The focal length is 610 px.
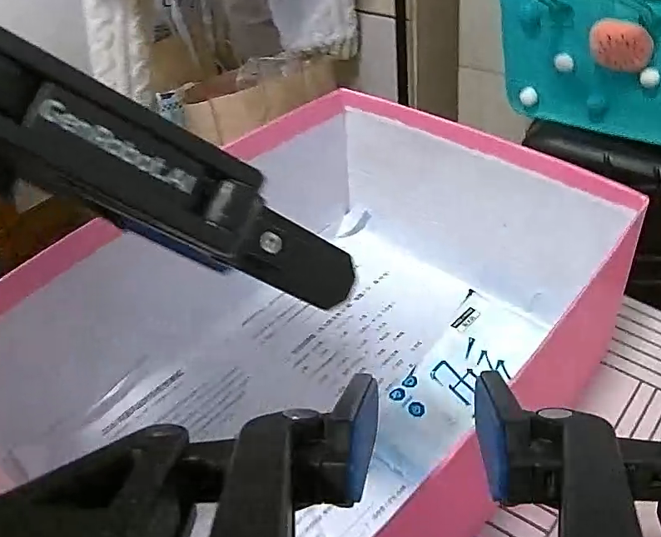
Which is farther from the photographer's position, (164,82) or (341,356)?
(164,82)

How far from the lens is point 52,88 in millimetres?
107

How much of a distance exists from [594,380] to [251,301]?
0.217 metres

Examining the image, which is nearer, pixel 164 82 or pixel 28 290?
pixel 28 290

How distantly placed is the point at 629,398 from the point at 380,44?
3.776 ft

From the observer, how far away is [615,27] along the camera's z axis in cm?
67.2

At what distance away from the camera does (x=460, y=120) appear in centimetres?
115.2

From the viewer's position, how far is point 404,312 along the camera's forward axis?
38.3 centimetres

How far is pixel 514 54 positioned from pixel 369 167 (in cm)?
52.3

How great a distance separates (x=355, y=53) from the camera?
136.1 centimetres

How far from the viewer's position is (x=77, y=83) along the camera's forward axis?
4.25 inches

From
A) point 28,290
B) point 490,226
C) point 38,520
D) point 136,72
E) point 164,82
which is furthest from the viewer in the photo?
point 164,82

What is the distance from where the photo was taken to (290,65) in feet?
4.104

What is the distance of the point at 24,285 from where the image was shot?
0.270 m

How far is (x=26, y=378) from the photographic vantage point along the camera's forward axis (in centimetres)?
28.6

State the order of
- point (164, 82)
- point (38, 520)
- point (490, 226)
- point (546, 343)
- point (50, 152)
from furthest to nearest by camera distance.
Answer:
point (164, 82) → point (490, 226) → point (546, 343) → point (50, 152) → point (38, 520)

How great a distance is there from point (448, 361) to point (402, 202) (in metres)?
0.121

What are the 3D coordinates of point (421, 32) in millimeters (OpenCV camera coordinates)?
(174, -475, 1178)

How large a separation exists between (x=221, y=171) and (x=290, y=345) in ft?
0.828

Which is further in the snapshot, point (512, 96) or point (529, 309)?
point (512, 96)

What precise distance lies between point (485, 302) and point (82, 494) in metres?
0.327

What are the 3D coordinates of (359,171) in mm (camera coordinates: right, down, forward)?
(19, -65, 414)

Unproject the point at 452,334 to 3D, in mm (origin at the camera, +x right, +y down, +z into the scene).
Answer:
(67, 36, 336)
